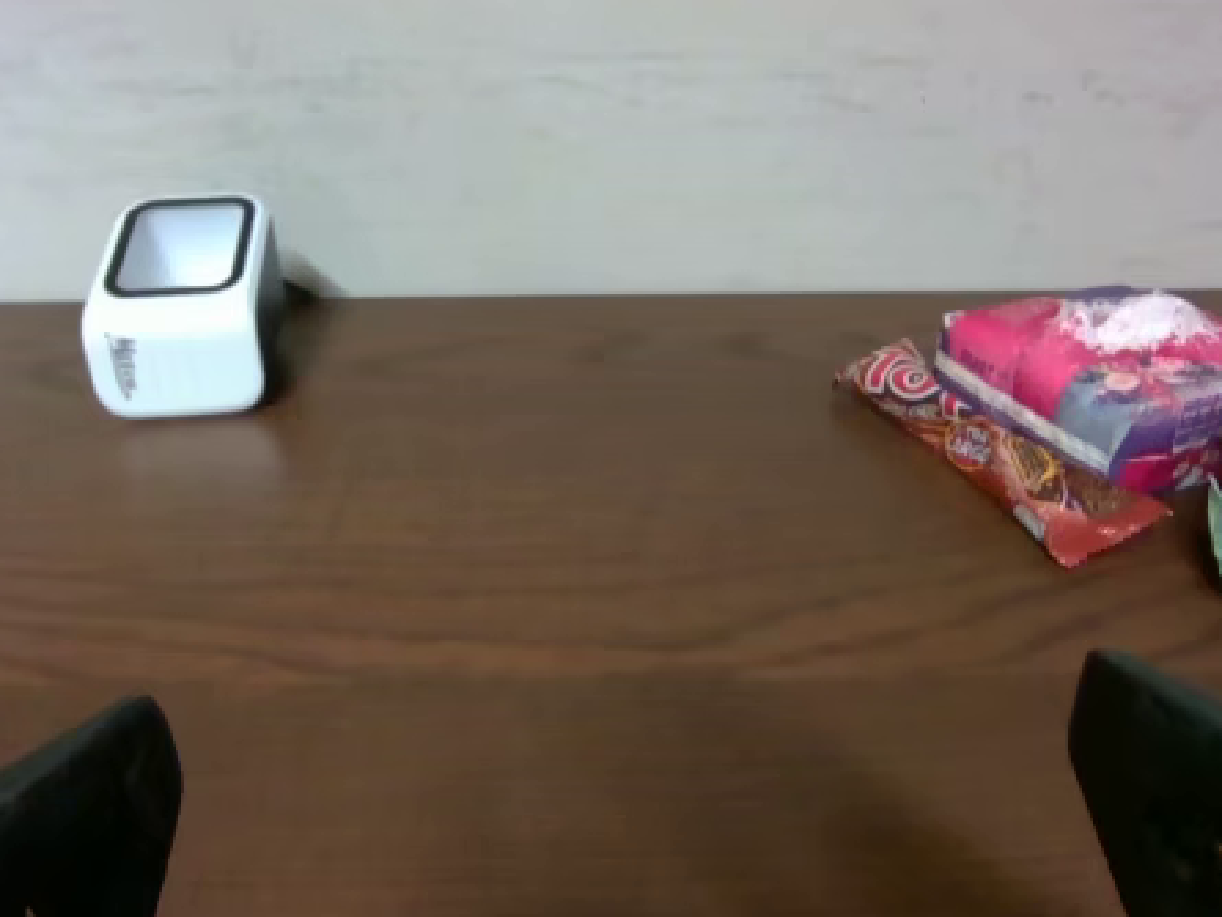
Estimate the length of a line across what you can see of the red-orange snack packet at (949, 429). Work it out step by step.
Actual size ≈ 16.0 cm
Opposite edges: (851, 366), (1121, 540)
Size in pixels = √((1121 − 851)² + (540 − 366)²) = 321 px
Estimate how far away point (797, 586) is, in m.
0.362
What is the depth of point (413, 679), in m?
0.321
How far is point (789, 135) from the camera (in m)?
0.561
